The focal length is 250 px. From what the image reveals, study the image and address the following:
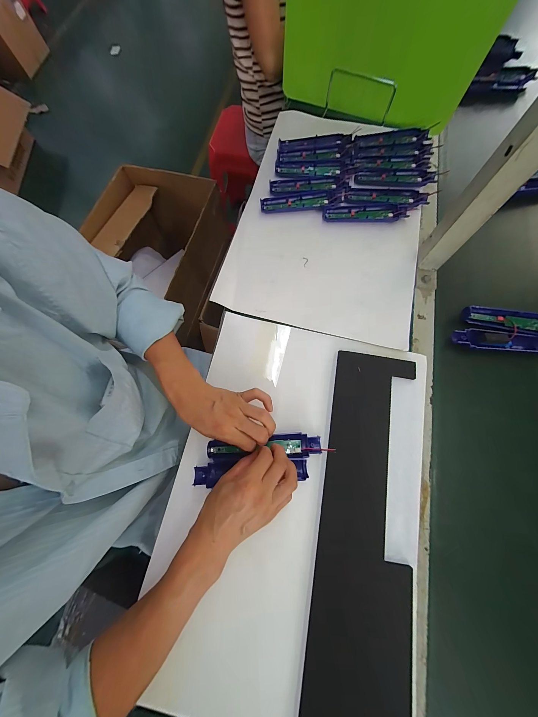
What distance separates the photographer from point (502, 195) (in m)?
0.340

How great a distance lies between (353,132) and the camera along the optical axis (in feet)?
1.880

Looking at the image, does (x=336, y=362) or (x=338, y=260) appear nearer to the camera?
(x=336, y=362)

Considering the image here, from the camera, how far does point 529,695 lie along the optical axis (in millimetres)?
391

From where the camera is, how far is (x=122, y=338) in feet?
1.180

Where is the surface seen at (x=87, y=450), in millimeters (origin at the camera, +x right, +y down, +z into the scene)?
(-192, 97, 259)

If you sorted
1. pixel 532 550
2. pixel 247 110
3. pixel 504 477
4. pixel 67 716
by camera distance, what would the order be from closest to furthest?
pixel 67 716 < pixel 532 550 < pixel 504 477 < pixel 247 110

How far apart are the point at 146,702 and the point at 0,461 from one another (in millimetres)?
388

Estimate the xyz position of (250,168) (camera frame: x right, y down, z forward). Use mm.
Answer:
(-80, -807, 1043)

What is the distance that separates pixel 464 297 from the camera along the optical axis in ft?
1.649

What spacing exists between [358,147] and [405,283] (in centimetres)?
36.5

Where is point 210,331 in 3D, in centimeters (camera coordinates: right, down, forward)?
(-18.8, -8.7, 78.4)

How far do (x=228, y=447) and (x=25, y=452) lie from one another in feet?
0.823

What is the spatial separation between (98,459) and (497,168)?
613 millimetres

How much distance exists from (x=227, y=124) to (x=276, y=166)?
0.643 metres

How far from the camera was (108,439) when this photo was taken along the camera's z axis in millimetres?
288

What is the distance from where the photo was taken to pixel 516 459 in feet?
1.298

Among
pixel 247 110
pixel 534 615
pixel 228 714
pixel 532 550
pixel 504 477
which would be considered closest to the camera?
pixel 228 714

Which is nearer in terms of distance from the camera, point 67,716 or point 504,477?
point 67,716

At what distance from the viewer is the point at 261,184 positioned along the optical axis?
1.768ft

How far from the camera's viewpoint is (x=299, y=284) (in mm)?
474

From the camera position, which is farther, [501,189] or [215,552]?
[501,189]

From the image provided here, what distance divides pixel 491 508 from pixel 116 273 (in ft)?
2.147
